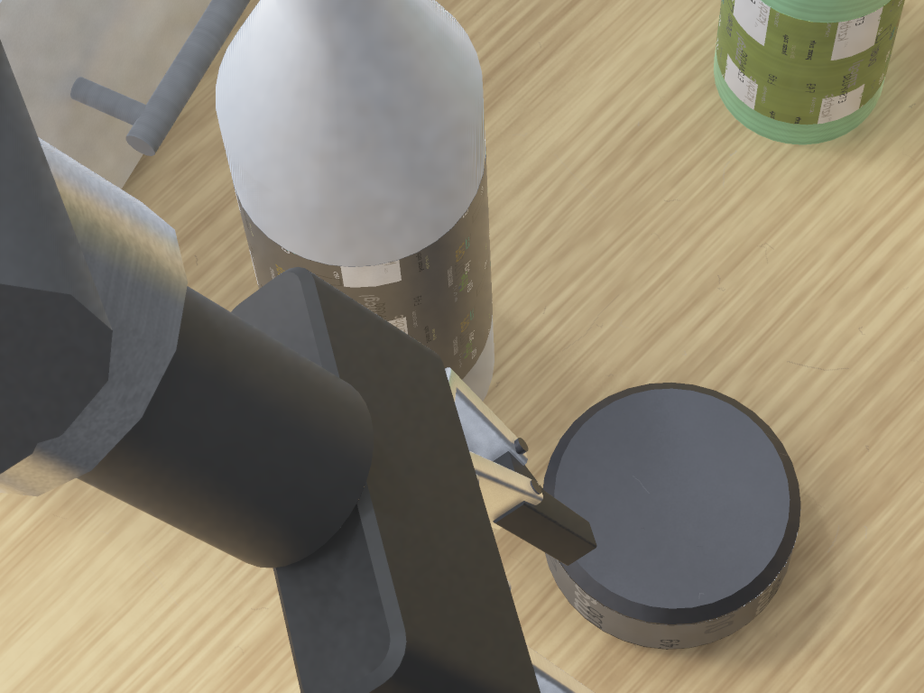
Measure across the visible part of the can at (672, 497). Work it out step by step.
Real span ~ 8.8 cm
Edge pixels: (669, 382), (676, 647)
Span in pixels = sqrt((676 - 669)**2 + (647 - 382)**2) = 265 px
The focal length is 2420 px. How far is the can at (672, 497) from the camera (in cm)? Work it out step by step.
Depth = focal length * real span / span in pixels = 2420 * 8.8 / 265 = 80.4 cm
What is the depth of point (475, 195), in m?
0.71
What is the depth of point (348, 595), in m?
0.55
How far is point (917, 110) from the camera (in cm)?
89.0
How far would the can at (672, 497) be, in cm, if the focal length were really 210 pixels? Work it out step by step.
Depth = focal length * real span / span in pixels = 210 * 8.8 / 265 = 7.0 cm
